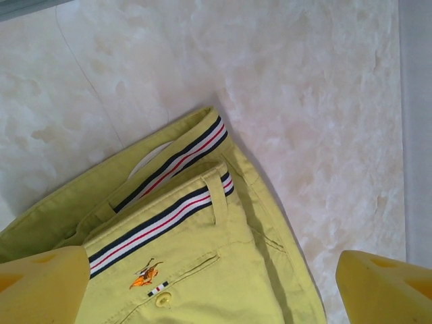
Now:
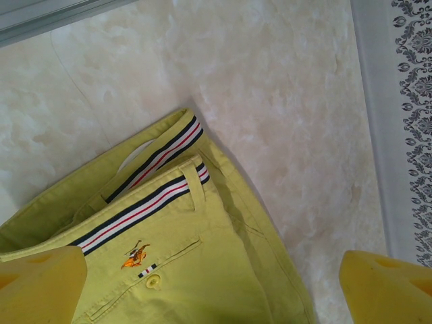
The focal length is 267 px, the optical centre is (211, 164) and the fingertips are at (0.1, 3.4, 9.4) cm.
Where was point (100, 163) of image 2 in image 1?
[109, 166]
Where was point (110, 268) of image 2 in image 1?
[117, 289]
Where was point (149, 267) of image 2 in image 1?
[160, 285]
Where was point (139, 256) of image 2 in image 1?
[150, 274]
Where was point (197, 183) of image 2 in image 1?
[220, 195]
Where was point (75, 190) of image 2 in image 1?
[80, 196]
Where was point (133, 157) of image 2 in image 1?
[148, 161]
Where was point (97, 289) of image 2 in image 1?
[102, 311]
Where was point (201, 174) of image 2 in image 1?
[226, 185]
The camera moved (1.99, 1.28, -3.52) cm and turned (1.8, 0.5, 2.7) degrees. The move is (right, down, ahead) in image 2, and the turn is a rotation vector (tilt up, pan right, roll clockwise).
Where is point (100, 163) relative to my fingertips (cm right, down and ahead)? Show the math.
Same point in image 1: (109, 166)
Lens distortion: small
With the camera's turn undone = (109, 166) rotated by (-1.8, -0.5, -2.7) degrees = (107, 179)
Shift in y = 179 - 163 = 16 px
Pixels from centre = 179 - 164 = 15 px
Depth = (focal length × move down - pixels from centre × move ahead) / shift = (267 × 1.28 - 15 × (-3.52)) / 16 = (341.76 - (-52.8)) / 16 = 394.56 / 16 = 24.7 cm
Right of the camera = (x - centre x) × depth / focal length = (100 - 211) × 24.7 / 267 = -10.3 cm
Down from the camera = (y - centre y) × depth / focal length = (163 - 164) × 24.7 / 267 = -0.1 cm
Offset = (right, down, depth) - fingertips = (-10.3, -0.1, 24.7) - (0.1, 3.4, 9.4) = (-10.4, -3.5, 15.3) cm
Between the fingers? no
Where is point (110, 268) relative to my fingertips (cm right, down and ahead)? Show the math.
Same point in image 1: (117, 289)
Lens distortion: small
With the camera's turn undone = (117, 289) rotated by (-1.8, -0.5, -2.7) degrees = (119, 304)
Shift in y = 304 - 268 = 36 px
Pixels from centre = 304 - 164 = 140 px
Depth = (focal length × move down - pixels from centre × move ahead) / shift = (267 × 1.28 - 140 × (-3.52)) / 36 = (341.76 - (-492.8)) / 36 = 834.56 / 36 = 23.2 cm
Right of the camera ≈ -8.9 cm
Down from the camera ≈ 9.2 cm
Offset = (right, down, depth) - fingertips = (-8.9, 9.2, 23.2) - (0.1, 3.4, 9.4) = (-9.0, 5.8, 13.8) cm
Between the fingers? no
